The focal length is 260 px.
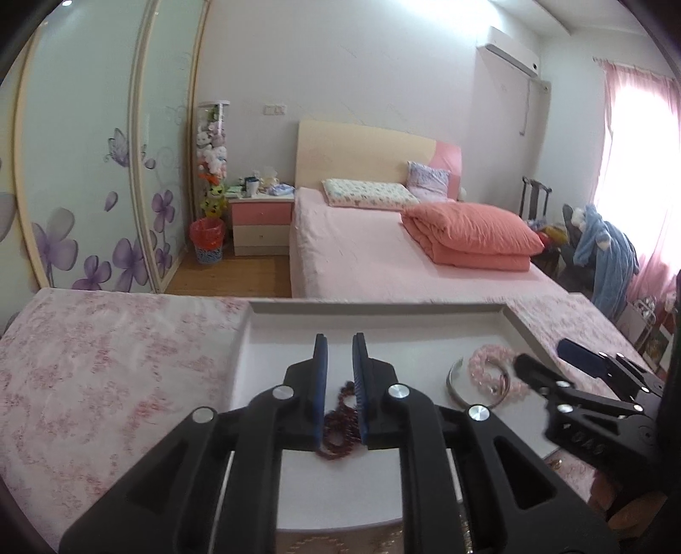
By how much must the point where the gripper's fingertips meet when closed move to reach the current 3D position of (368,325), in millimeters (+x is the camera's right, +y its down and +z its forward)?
(31, 16, 146)

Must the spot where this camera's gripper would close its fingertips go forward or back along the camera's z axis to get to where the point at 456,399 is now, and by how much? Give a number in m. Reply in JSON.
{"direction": "forward", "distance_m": 0.071}

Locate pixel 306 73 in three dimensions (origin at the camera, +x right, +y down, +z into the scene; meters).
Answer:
(-0.256, -1.575, 1.558)

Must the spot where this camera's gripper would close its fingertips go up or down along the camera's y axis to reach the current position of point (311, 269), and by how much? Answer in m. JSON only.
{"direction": "up", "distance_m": 0.066}

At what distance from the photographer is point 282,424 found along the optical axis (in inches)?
2.66

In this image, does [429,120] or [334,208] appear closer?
[334,208]

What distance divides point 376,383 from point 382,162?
2.156 metres

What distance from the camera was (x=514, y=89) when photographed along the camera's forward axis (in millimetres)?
1754

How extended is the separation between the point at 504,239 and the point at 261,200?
1.508 meters

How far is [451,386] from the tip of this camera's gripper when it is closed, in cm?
14.8

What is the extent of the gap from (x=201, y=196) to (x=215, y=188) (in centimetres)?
20.1

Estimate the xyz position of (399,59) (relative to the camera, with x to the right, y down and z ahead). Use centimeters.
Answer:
(50.1, -181.8, 157.3)

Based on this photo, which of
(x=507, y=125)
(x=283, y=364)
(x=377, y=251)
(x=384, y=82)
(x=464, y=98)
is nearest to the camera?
(x=283, y=364)

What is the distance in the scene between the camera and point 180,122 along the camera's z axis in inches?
53.93

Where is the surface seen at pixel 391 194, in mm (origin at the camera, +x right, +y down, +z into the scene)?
(373, -597, 1773)

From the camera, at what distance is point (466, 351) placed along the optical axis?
0.264 metres

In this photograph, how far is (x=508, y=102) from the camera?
183.8 cm

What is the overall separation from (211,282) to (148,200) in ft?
2.196

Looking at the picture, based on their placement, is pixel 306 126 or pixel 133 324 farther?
pixel 306 126

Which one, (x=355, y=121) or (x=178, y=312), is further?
(x=355, y=121)

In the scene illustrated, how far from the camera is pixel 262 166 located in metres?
1.886

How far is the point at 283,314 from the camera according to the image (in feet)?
0.856

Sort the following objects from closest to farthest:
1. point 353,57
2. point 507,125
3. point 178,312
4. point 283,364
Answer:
1. point 283,364
2. point 178,312
3. point 353,57
4. point 507,125

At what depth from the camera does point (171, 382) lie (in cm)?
18.8

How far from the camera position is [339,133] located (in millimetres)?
1812

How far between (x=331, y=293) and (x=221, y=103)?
162.2 cm

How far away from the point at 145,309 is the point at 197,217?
1.981m
